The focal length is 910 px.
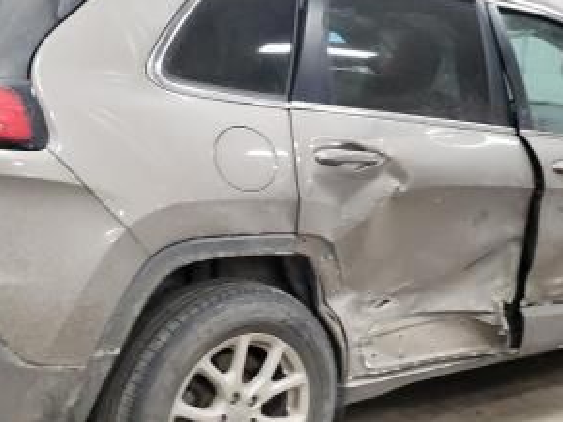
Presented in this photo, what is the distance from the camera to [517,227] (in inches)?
124

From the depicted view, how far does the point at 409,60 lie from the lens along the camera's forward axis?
2.94 meters

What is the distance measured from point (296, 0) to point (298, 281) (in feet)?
2.72

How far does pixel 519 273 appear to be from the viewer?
10.6 feet

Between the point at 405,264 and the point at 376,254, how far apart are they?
144mm

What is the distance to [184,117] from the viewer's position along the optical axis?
2.36 m

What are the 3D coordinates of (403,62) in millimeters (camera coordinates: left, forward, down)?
(-389, 2916, -472)

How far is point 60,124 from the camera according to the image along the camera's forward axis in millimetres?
2166

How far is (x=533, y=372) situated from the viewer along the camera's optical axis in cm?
415

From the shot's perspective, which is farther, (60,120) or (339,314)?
(339,314)

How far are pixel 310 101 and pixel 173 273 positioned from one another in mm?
628

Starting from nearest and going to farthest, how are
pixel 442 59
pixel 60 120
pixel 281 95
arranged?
pixel 60 120
pixel 281 95
pixel 442 59

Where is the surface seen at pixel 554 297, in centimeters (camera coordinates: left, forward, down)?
(-101, 335, 32)

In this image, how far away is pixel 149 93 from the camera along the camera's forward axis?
232 centimetres

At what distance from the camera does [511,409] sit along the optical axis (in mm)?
3695

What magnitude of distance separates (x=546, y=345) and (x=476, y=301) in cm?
46

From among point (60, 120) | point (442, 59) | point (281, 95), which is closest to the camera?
point (60, 120)

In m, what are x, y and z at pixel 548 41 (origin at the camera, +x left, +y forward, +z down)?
(-1.02, 3.48, -0.64)

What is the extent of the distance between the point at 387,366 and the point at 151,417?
0.89 m

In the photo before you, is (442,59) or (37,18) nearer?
(37,18)

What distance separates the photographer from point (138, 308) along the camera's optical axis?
7.57 feet

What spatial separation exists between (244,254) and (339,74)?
634mm
